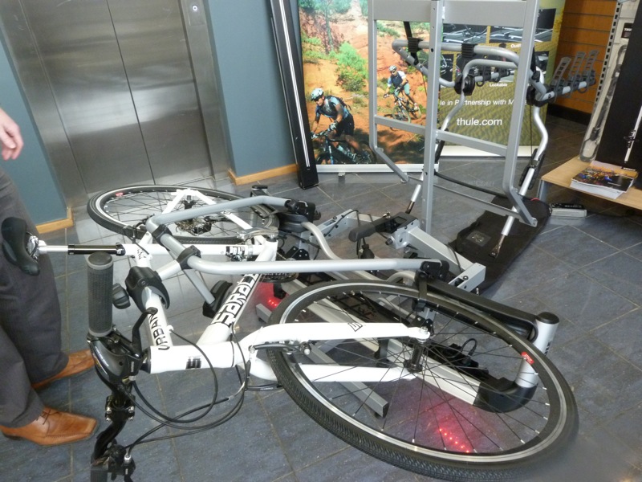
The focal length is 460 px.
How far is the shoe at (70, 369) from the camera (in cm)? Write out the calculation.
Edge pixels: (32, 385), (94, 360)
Physical span across the view ≈ 24.5 cm
Span in the image = √((94 - 32)² + (385 - 360)²) = 67 px
Distance from the camera = focal length × physical span / span in the image = 460 × 24.5 / 67 = 168.2 cm
